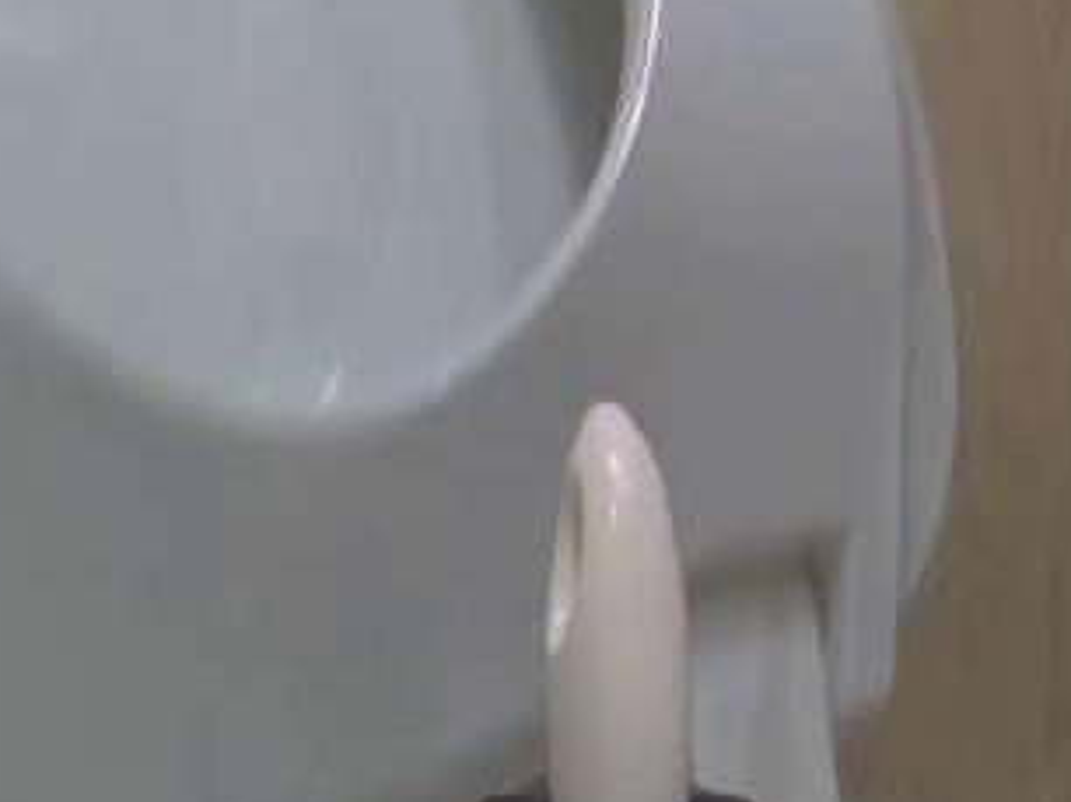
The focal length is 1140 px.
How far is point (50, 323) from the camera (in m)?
0.194
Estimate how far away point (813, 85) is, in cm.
29.8
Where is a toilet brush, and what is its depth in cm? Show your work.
Position in the image: (617, 667)
Opposite edges: (546, 684), (686, 681)
Apparent span = sqrt((686 - 546)^2 + (684 - 681)^2) = 140 px
True span: about 2.3 cm
Distance = focal length * true span / apparent span = 1140 * 2.3 / 140 = 18.7 cm
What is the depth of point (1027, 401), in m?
0.640
